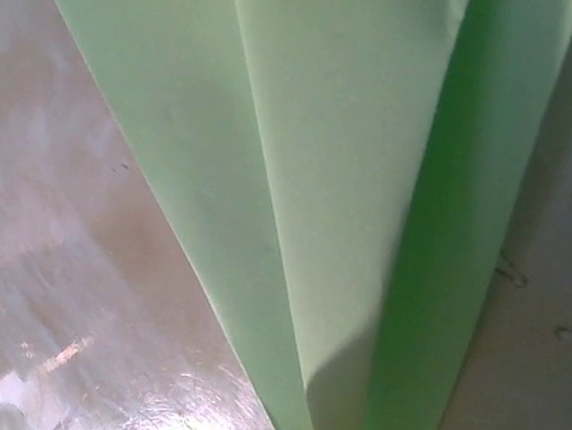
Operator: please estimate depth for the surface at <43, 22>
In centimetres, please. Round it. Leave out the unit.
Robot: 12
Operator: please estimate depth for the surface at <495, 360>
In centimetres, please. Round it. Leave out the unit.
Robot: 7
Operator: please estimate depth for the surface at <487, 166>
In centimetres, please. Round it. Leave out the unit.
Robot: 7
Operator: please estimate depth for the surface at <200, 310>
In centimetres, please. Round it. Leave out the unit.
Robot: 11
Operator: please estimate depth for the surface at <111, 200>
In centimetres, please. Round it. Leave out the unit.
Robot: 12
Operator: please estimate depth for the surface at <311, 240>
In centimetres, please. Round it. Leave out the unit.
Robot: 8
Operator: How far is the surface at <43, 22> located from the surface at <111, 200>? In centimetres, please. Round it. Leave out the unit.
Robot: 4
